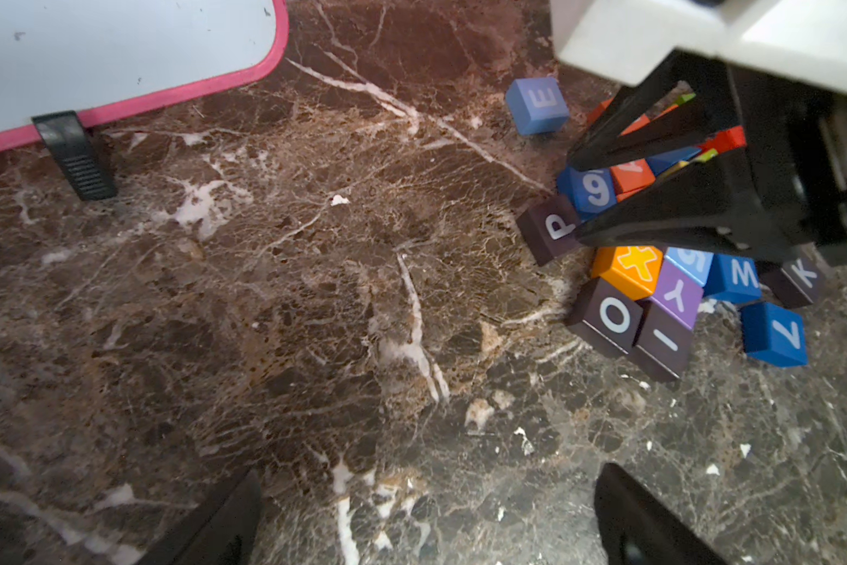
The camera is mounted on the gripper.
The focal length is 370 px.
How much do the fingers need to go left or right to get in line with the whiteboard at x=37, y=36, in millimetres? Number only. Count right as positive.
-140
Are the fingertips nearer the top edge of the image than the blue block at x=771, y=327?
no
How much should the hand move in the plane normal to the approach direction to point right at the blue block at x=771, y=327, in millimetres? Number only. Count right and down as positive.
[210, 38]
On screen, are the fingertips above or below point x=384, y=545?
above
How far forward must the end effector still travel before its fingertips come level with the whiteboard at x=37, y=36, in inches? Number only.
3.6
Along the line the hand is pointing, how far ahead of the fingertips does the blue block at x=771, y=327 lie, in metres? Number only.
0.123
